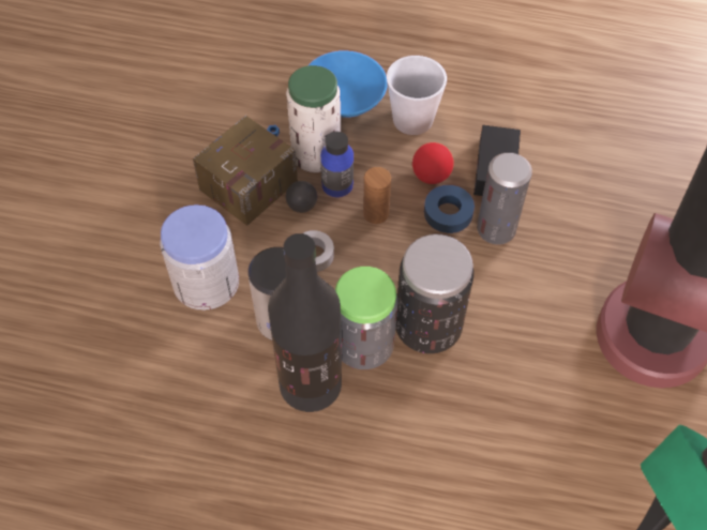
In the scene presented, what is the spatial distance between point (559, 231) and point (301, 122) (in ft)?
1.224

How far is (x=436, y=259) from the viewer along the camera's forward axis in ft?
3.469

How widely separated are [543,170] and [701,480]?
2.108 feet

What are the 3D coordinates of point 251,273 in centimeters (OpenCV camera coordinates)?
(-11.7, 1.0, 107.7)

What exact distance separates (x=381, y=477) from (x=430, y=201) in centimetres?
38.3

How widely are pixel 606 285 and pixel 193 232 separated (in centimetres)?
53.1

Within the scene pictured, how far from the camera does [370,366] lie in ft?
3.726

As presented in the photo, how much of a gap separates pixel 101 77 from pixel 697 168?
0.869 m

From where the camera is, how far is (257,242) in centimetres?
124.6

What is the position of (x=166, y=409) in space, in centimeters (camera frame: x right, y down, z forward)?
(-22.2, 17.2, 111.9)

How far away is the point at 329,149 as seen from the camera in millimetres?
1215

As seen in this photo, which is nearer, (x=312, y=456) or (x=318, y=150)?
(x=312, y=456)

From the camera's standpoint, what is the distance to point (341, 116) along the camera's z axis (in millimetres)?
1328

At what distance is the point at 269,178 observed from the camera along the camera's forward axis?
4.040 feet

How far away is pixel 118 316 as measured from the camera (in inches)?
46.69

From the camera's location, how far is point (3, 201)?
127.9 centimetres

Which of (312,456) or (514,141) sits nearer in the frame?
(312,456)

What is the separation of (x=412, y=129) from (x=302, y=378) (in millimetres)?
455

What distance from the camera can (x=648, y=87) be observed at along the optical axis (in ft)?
4.587

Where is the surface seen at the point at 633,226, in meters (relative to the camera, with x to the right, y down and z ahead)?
(0.379, -0.052, 1.263)
